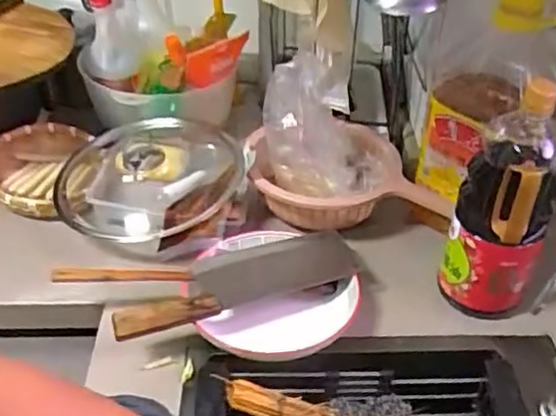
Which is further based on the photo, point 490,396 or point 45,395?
point 490,396

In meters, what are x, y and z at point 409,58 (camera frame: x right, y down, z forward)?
(0.225, -0.250, 1.086)

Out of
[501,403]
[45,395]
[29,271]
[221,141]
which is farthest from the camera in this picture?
[29,271]

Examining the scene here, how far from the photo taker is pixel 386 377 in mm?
733

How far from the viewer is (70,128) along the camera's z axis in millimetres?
983

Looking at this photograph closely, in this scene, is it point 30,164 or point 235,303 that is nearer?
point 235,303

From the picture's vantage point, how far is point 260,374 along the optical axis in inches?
28.43

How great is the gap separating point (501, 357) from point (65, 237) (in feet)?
2.28

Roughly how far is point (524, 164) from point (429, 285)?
226 millimetres

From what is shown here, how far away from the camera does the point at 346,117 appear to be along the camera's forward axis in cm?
98.8

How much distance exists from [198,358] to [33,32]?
1.847ft

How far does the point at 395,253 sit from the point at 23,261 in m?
0.62

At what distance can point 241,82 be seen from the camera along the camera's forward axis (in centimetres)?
120.5

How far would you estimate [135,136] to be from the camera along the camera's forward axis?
3.025 ft

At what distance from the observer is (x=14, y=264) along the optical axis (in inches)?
43.50

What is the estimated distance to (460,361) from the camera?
0.73 metres

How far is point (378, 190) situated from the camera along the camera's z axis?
0.87 metres

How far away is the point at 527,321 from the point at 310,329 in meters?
0.28

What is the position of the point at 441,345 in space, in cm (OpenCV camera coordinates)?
(20.0, 16.9, 74.2)

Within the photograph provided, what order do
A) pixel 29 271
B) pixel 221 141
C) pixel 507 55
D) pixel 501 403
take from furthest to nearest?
pixel 29 271
pixel 221 141
pixel 507 55
pixel 501 403

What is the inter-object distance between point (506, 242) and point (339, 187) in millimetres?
251

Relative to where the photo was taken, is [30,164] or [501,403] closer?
[501,403]

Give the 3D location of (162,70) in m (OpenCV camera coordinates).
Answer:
(-0.178, -0.214, 1.069)
